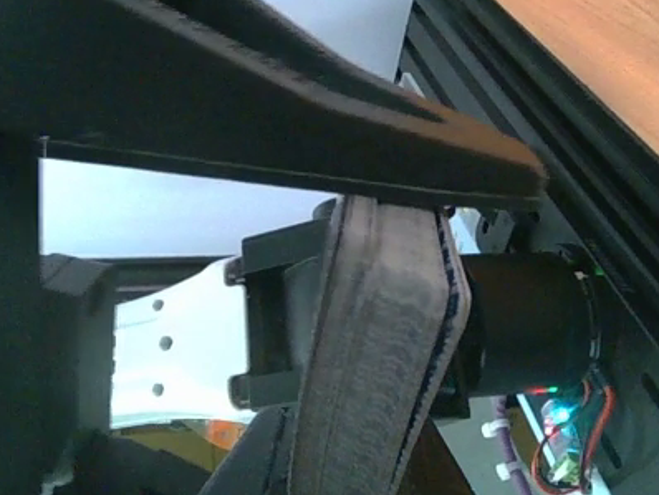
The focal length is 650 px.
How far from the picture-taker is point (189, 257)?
64.8cm

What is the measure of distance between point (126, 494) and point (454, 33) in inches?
14.44

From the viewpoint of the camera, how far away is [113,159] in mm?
72

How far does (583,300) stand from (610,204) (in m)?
0.05

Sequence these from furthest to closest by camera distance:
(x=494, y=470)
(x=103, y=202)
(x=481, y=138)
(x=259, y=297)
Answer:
(x=103, y=202) → (x=494, y=470) → (x=259, y=297) → (x=481, y=138)

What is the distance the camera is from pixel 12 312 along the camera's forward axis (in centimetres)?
10.4

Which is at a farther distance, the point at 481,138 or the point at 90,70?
the point at 481,138

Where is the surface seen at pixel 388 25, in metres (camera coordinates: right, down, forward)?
(0.046, -0.174, 0.501)

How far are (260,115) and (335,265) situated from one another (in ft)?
0.07

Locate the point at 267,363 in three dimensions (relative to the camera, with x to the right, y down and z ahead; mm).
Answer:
(-23, 42, 239)

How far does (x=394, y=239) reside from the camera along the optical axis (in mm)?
69

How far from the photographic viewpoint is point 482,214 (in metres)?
0.37

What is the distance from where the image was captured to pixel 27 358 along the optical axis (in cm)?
11.4

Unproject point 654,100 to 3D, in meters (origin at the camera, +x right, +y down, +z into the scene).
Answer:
(0.126, -0.057, 0.245)

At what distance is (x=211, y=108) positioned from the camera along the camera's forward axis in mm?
71

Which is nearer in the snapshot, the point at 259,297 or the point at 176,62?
the point at 176,62

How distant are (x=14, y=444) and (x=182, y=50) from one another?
81 mm

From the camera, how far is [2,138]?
9.0cm

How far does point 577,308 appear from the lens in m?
0.27

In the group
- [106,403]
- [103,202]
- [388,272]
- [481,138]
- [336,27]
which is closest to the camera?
[388,272]

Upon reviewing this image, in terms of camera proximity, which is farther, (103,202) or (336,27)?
(103,202)

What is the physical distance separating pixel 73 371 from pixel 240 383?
0.372 feet

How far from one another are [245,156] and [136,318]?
21.2 cm
